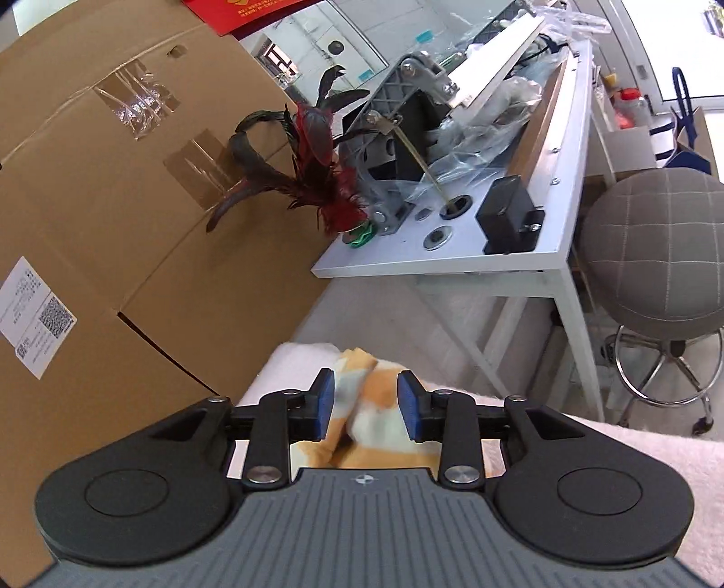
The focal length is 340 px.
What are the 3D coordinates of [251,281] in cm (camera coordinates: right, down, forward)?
(-12.8, -2.1, 35.4)

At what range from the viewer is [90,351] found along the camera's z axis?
23.3 cm

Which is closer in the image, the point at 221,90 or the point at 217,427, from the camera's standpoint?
the point at 217,427

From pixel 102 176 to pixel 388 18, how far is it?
1724 mm

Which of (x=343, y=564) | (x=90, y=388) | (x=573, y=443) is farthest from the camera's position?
(x=90, y=388)

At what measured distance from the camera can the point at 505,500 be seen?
48 mm

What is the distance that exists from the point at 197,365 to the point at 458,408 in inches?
11.84

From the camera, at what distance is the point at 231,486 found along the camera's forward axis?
5.4 cm

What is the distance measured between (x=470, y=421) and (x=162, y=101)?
41.0 cm

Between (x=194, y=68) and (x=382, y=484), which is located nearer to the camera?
(x=382, y=484)

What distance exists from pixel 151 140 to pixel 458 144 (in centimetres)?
30.6

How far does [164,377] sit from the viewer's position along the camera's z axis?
0.933ft

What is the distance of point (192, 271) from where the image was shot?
0.307 m

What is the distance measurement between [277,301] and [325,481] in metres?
0.333

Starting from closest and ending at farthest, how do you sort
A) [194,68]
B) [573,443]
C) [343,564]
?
[343,564], [573,443], [194,68]

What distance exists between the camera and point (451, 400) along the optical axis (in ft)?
0.308

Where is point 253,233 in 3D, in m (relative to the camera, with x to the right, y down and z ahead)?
(-0.127, -0.075, 0.354)

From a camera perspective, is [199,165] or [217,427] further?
[199,165]

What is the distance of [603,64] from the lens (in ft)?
3.463

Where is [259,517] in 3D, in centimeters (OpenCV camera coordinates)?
(-1.8, 3.6, 4.5)

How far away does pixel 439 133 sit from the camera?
0.816 feet

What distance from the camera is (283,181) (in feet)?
0.953

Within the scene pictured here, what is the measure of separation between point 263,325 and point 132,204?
0.197 m
